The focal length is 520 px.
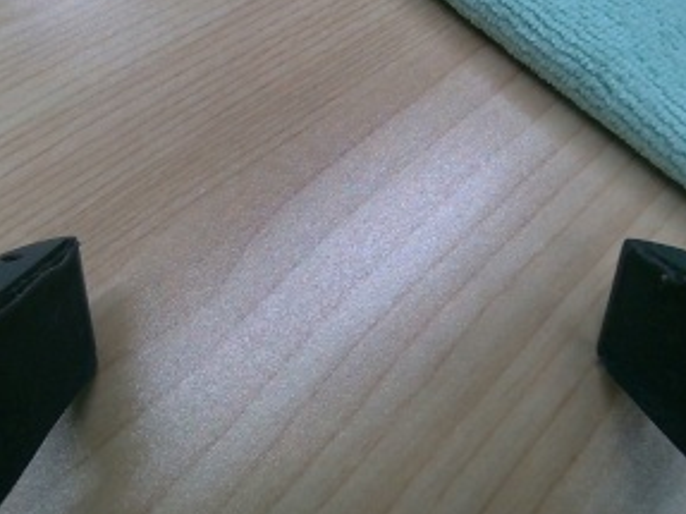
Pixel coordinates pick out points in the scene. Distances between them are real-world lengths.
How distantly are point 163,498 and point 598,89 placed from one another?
122 mm

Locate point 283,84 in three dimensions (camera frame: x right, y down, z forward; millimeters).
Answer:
(-14, -40, 121)

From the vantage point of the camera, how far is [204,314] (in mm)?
98

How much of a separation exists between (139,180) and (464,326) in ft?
0.240

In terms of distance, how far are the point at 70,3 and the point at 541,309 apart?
0.133m

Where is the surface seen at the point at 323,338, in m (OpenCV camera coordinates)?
(-0.004, 0.015, 0.098)

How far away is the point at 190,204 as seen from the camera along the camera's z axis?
107 millimetres

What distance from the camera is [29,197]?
0.345ft

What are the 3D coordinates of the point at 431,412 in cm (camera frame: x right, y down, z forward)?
(1.6, 2.8, 9.4)

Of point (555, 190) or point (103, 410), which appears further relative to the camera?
point (555, 190)

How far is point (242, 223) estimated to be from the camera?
106 millimetres

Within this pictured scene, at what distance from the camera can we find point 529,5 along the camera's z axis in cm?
12.3

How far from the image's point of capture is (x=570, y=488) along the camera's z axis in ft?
0.295

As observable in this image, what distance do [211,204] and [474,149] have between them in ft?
0.192

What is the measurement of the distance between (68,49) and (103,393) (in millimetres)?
84

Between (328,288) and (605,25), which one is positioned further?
(605,25)

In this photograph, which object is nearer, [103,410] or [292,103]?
[103,410]

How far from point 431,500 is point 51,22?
0.137m

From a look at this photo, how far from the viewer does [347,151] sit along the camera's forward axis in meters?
0.114

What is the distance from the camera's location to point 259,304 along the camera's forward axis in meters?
0.099

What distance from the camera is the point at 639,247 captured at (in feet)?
0.269
